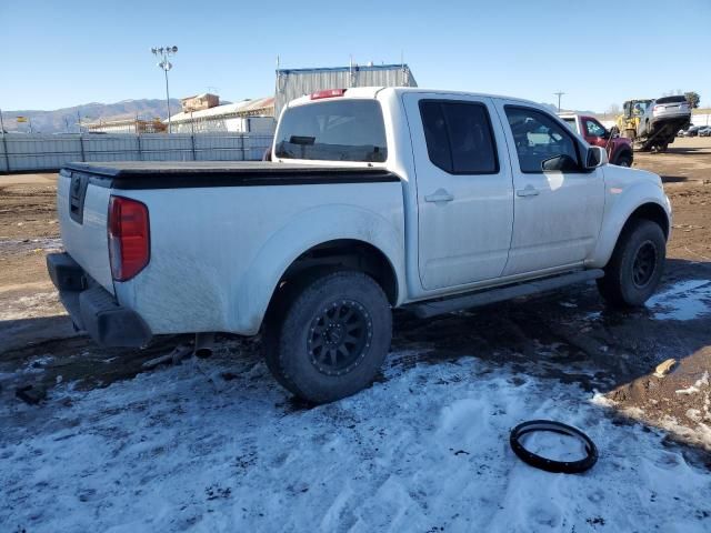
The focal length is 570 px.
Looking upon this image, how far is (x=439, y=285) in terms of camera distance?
162 inches

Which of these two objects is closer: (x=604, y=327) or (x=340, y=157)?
(x=340, y=157)

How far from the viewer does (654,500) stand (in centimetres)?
269

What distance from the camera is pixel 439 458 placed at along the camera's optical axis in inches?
119

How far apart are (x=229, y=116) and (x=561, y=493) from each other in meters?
59.8

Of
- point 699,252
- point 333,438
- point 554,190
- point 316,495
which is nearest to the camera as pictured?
point 316,495

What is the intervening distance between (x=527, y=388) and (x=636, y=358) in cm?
117

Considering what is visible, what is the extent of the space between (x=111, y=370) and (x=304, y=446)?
6.04 ft

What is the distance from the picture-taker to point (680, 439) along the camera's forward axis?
3.25 metres

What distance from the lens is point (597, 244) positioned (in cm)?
514

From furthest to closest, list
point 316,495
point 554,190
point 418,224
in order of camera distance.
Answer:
point 554,190, point 418,224, point 316,495

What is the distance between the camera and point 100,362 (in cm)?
433

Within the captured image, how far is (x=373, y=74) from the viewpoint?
30.8 metres

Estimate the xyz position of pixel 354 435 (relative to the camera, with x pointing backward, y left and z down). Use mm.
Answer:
(-3266, 3, 966)

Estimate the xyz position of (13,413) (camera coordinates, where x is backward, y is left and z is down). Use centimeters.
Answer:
(-352, 210, 90)

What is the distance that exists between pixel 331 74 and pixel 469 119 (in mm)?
28781

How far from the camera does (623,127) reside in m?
34.0

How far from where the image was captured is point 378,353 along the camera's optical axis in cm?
379

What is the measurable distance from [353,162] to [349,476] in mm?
2252

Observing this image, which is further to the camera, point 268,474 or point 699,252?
point 699,252

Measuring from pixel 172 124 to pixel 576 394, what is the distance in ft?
200

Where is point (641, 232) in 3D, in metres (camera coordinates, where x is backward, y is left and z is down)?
(-5.45, -2.72, -0.32)

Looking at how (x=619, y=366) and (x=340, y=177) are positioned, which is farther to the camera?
(x=619, y=366)
